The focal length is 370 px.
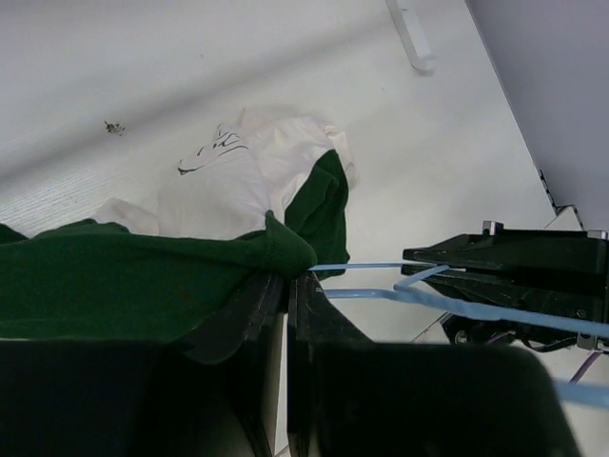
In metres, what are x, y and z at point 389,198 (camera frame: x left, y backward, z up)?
(-0.133, -0.556, 0.053)

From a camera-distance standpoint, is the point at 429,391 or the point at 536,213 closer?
the point at 429,391

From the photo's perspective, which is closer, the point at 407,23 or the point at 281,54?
the point at 281,54

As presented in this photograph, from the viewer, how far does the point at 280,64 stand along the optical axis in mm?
501

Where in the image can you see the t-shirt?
(238, 181)

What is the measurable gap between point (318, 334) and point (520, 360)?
0.05m

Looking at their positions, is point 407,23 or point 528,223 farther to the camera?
point 528,223

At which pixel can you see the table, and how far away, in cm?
(189, 57), 45.4 cm

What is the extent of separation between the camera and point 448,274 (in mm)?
267

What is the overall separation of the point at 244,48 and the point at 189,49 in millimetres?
70

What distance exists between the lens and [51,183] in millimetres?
390

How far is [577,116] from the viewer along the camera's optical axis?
2.072 ft

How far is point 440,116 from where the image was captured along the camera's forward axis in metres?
0.60

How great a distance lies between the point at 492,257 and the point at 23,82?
478 mm

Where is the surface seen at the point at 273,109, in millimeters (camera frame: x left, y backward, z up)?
(36, -493, 166)

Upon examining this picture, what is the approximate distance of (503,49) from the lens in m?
0.67

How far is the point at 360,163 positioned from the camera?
540 millimetres

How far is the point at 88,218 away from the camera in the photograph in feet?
1.31

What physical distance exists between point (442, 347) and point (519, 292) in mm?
259
